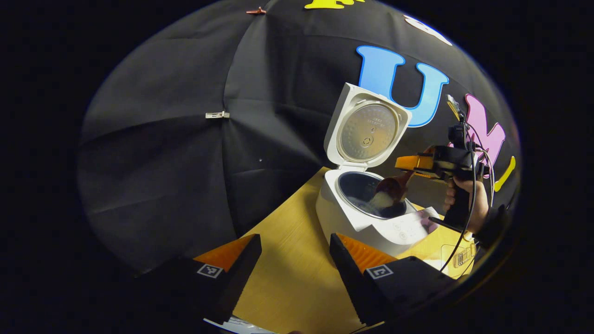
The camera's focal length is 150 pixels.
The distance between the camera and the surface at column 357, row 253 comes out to 10 cm.
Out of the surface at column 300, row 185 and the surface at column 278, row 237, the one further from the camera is the surface at column 300, row 185.
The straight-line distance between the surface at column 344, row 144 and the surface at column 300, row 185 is 49 cm.
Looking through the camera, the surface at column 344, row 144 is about 37 cm away.
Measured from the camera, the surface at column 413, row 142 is 40 cm away.
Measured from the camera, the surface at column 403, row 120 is 33 cm away.
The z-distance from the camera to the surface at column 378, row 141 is 38 cm.
